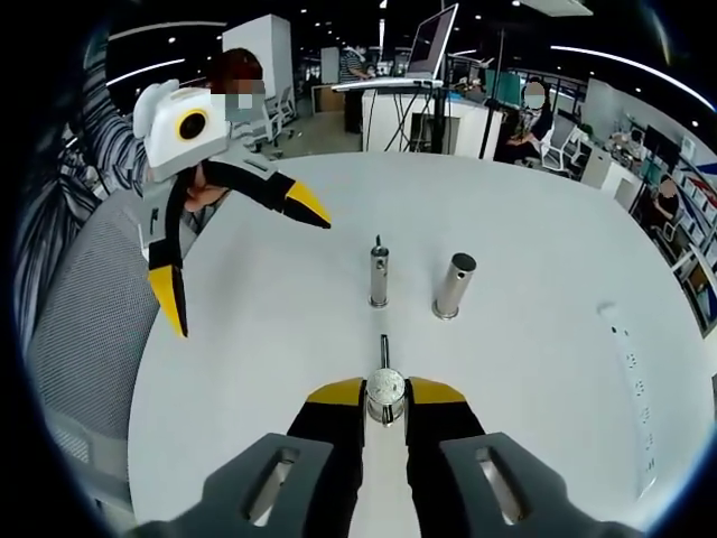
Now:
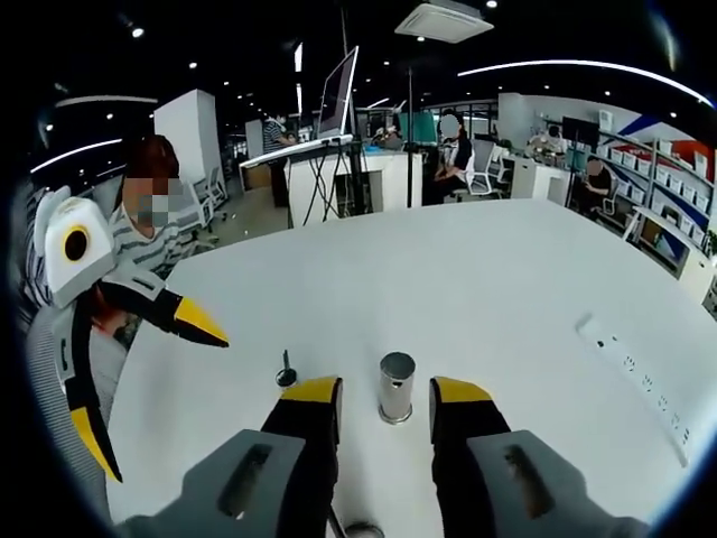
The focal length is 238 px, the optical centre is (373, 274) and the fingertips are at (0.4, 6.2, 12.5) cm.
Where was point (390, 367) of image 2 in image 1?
[458, 261]
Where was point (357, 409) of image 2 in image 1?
[413, 300]
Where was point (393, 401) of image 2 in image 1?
[449, 296]
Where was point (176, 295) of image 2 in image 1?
[288, 178]
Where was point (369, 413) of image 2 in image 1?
[422, 305]
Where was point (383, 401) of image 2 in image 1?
[439, 296]
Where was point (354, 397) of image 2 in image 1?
[412, 290]
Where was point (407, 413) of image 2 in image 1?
[453, 312]
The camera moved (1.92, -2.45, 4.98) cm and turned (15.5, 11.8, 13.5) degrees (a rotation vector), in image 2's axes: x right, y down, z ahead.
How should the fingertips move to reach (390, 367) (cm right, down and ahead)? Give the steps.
In image 1: (458, 261)
Lens distortion: too large to triangulate
Depth by eye ≈ 12.1 cm
Right of the camera ≈ 0.9 cm
Down from the camera ≈ 5.1 cm
From the fingertips = (right, down, depth) − fingertips = (0.9, 5.1, 12.1) − (0.4, 6.2, 12.5) = (0.5, -1.1, -0.4) cm
Between the fingers? maybe
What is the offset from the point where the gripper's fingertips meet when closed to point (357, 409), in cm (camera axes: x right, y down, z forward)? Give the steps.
In image 1: (413, 300)
Lens distortion: too large to triangulate
Depth by eye ≈ 15.9 cm
Right of the camera ≈ -1.2 cm
Down from the camera ≈ 10.3 cm
From the fingertips = (right, down, depth) − fingertips = (-1.2, 10.3, 15.9) − (0.4, 6.2, 12.5) = (-1.6, 4.1, 3.4) cm
Between the fingers? no
